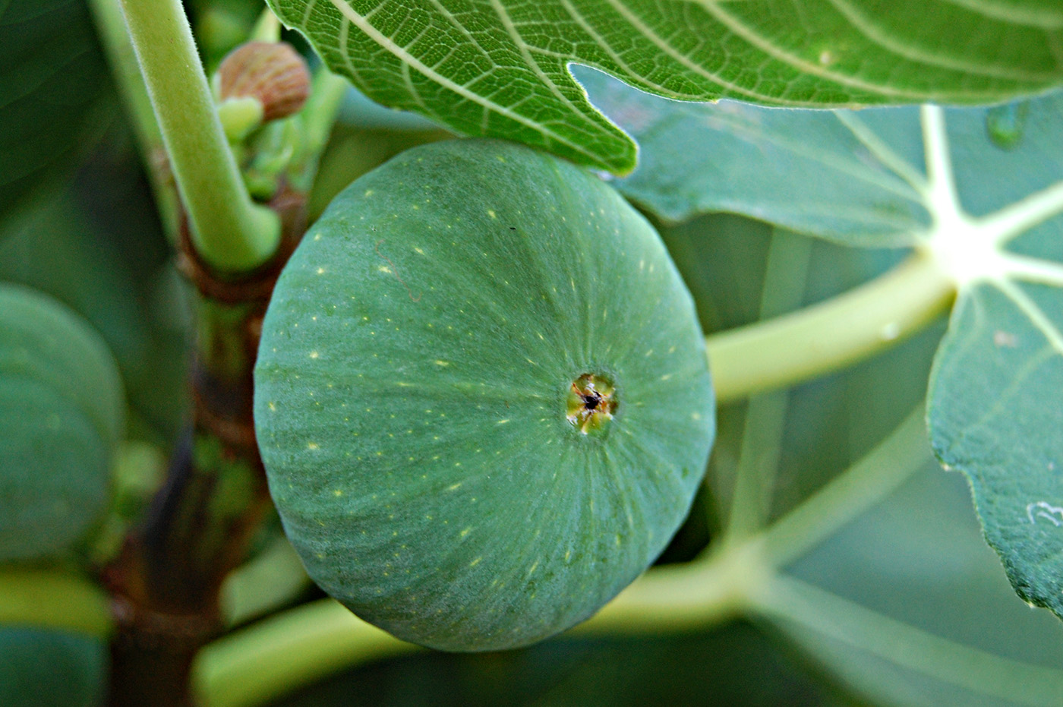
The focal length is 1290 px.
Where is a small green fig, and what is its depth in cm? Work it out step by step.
Position in the image: (481, 396)
Endpoints: (476, 646), (485, 140)
Size in the image = √((485 - 476)² + (646 - 140)²) = 506 px
Actual size ≈ 4.4 cm
Distance = focal length · actual size / size in the image = 1290 · 4.4 / 506 = 11.2 cm
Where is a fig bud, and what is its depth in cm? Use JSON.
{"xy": [265, 77], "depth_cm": 12.8}
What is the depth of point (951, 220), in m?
0.161
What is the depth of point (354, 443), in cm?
10.8
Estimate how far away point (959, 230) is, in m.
0.159
